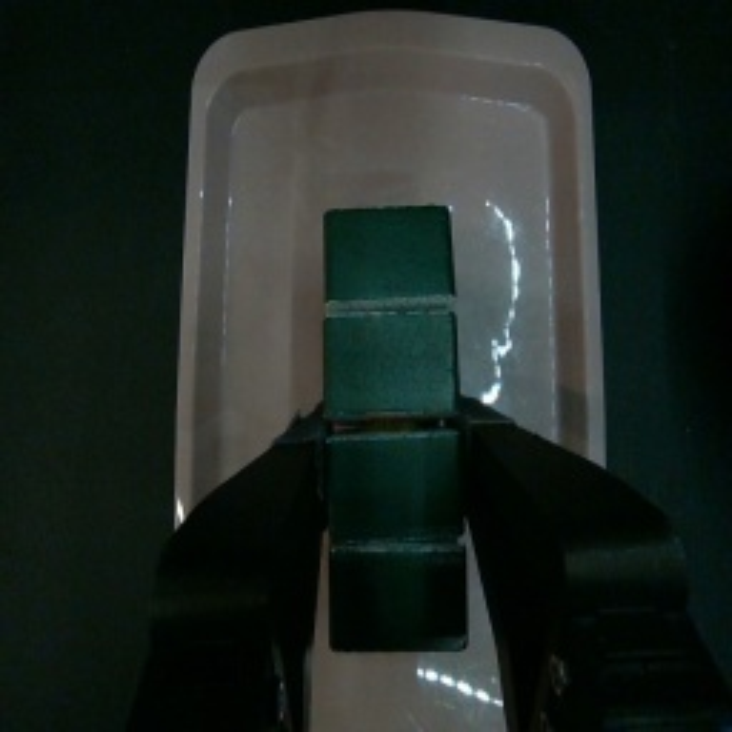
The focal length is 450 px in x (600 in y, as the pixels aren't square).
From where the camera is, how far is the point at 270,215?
0.177 metres

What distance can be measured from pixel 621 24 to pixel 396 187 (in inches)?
4.29

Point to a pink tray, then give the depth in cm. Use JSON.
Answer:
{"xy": [247, 230], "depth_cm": 17.7}

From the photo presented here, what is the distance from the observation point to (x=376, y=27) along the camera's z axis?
170 millimetres

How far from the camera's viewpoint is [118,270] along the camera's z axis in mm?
180

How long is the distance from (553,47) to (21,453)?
0.234 m

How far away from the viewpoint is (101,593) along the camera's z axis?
0.167 meters

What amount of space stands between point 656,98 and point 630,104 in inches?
0.43

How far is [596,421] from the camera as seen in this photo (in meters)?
0.156

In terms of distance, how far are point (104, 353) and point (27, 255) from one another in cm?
4.5

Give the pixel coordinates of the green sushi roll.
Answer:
(398, 315)

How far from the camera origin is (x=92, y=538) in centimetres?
16.8

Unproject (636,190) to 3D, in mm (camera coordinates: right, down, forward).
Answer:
(107, -52, 177)

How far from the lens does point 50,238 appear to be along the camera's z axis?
0.181 m

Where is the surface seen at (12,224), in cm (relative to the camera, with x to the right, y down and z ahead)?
(-14.5, -4.3, 18.2)

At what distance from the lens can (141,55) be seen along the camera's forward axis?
0.623 feet
